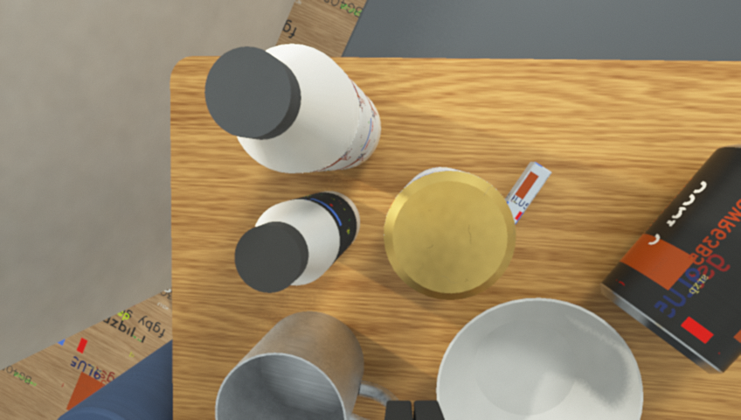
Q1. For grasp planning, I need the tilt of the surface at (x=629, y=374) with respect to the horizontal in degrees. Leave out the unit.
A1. 59

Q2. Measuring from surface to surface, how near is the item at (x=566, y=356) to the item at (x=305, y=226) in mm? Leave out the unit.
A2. 84

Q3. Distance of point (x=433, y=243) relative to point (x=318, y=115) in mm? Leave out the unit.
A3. 68

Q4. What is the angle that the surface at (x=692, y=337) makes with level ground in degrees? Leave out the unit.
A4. 7

